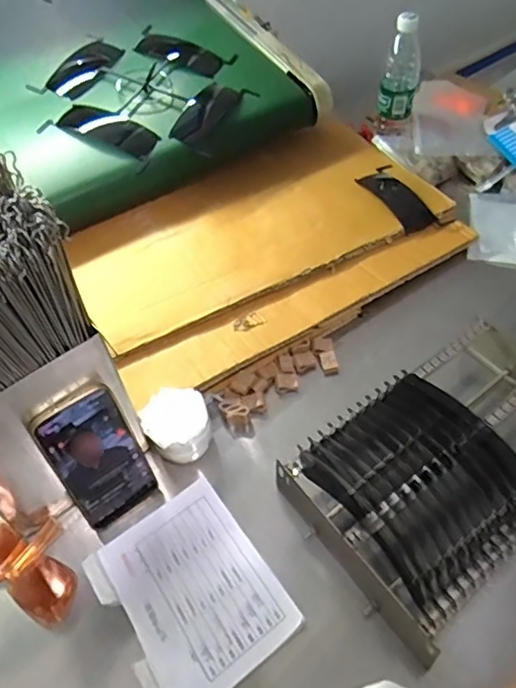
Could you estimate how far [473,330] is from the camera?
62.9 cm

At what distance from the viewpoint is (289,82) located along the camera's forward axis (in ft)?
3.021

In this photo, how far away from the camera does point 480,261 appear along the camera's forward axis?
0.792 m

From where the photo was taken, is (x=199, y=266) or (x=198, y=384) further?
(x=199, y=266)

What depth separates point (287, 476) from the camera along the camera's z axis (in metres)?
0.540

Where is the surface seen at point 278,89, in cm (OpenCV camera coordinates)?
(3.5, -45.0, 93.2)

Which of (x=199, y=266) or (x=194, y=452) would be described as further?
(x=199, y=266)

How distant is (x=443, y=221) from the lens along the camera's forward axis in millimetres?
826

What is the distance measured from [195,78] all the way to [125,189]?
26.3cm

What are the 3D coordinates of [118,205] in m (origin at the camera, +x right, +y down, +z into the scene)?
(-0.206, -0.205, 0.797)

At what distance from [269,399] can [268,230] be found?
268mm

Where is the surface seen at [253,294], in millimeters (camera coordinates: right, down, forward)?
(-5, -66, 721)

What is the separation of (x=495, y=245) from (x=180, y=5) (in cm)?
76.4

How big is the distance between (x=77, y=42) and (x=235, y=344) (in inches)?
25.69

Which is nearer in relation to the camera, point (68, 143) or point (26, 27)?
point (68, 143)

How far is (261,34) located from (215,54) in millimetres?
91

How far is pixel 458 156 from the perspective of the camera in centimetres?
91.2

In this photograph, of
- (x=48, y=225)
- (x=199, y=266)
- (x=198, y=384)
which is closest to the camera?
(x=48, y=225)

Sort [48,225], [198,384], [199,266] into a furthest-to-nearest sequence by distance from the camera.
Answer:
1. [199,266]
2. [198,384]
3. [48,225]

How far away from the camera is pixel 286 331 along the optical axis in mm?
689

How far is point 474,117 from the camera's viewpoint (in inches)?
38.11

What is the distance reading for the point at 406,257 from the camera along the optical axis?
769 mm

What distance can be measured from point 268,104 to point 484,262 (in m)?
0.445
